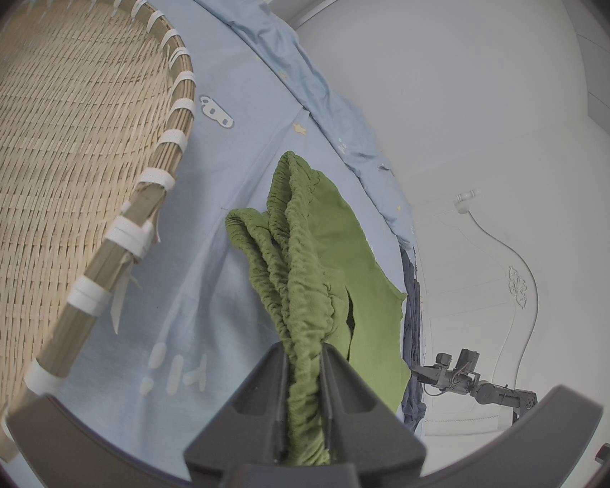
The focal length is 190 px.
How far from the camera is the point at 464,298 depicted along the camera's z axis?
77.2cm

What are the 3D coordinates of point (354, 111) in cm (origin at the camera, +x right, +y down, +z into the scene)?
(18.0, -48.1, 58.1)

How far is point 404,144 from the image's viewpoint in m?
1.336

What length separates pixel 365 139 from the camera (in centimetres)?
56.4

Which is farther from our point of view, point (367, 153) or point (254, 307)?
point (367, 153)

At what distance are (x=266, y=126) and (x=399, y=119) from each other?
1.455 metres

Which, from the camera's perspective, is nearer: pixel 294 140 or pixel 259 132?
pixel 259 132

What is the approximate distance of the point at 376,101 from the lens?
1114 mm

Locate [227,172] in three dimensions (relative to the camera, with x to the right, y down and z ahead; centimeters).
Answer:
(-7.6, -7.1, 16.8)

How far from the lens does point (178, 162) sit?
64 mm

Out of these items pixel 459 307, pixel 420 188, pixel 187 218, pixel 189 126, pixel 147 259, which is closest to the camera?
pixel 189 126

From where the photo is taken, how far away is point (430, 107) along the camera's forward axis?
104.0 cm

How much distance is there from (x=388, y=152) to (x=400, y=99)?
1.500ft

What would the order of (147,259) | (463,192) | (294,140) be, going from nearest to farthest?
1. (147,259)
2. (294,140)
3. (463,192)

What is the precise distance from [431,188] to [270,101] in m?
1.551

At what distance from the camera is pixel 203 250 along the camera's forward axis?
12.9 centimetres

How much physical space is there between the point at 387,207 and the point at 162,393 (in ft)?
2.376

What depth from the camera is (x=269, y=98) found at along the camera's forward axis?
0.276 metres

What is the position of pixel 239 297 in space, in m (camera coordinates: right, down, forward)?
(-0.054, 0.044, 0.145)

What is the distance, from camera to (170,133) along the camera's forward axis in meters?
0.061

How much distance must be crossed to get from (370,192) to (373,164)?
9.4 centimetres

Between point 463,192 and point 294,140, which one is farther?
point 463,192

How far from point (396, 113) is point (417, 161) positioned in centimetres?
49.2
